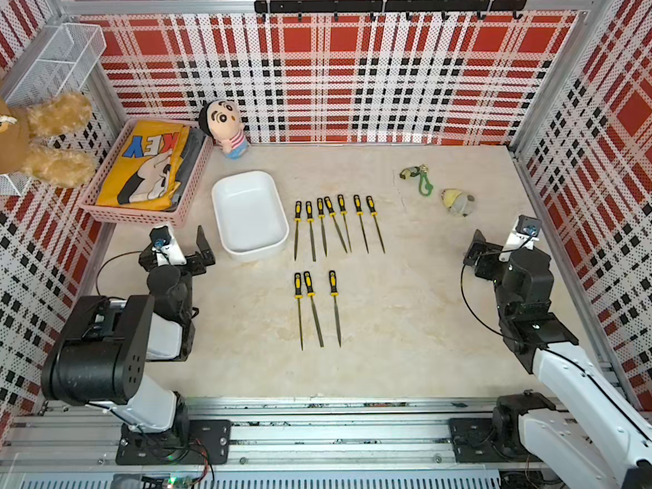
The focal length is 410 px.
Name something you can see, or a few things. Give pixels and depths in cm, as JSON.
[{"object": "black yellow file tool", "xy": [298, 209], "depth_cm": 108.1}, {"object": "green camouflage keychain toy", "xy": [417, 171], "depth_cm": 115.7}]
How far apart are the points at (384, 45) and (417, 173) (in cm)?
36.0
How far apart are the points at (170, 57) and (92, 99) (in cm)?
24.0
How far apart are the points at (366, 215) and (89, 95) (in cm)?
79.7
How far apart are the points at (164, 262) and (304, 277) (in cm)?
31.9
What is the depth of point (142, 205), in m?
1.033
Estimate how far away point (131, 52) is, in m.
1.037
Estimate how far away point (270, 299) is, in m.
0.935
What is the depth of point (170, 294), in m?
0.684
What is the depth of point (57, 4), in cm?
89.4
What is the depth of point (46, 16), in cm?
89.1
